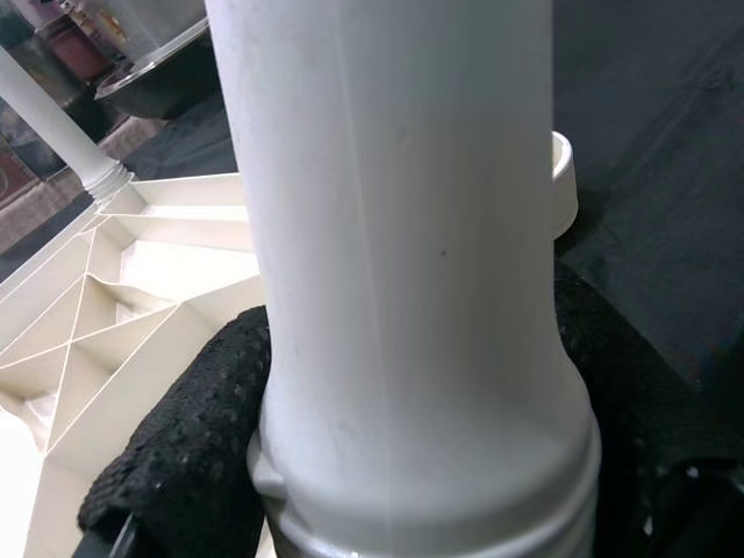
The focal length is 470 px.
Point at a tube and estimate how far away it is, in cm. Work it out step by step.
Position in the image: (395, 231)
Opposite edges: (267, 290), (553, 264)
Apparent size = sqrt((553 - 267)^2 + (290 - 264)^2) = 287 px
Physical size ≈ 3.7 cm
Distance = focal length * physical size / apparent size = 470 * 3.7 / 287 = 6.1 cm
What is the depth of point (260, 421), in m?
0.065
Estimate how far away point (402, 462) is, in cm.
5.5
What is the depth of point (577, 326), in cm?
7.1
